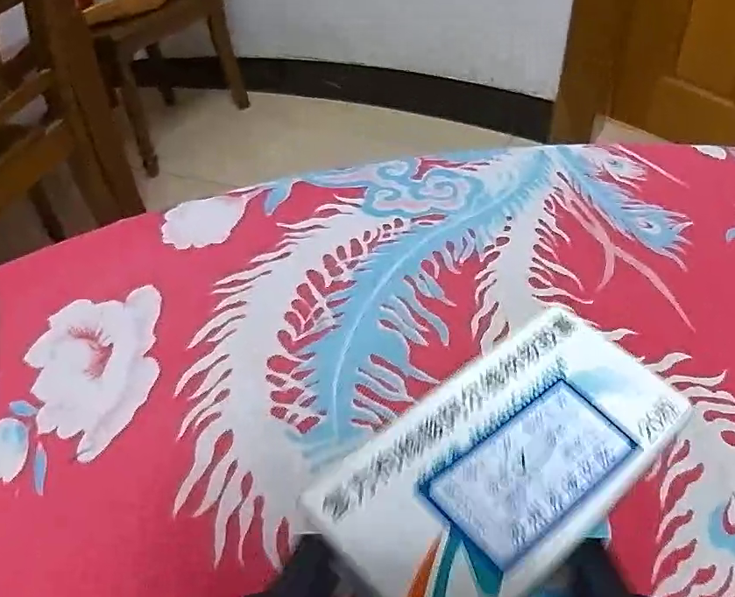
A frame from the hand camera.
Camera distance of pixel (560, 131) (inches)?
50
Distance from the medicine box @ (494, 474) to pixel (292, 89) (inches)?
66
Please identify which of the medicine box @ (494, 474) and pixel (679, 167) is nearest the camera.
medicine box @ (494, 474)
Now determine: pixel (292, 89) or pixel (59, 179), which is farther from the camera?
pixel (292, 89)
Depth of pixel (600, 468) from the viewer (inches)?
4
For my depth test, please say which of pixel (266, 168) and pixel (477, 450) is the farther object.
pixel (266, 168)
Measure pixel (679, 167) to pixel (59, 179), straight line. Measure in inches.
63
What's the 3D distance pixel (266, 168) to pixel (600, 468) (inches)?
52
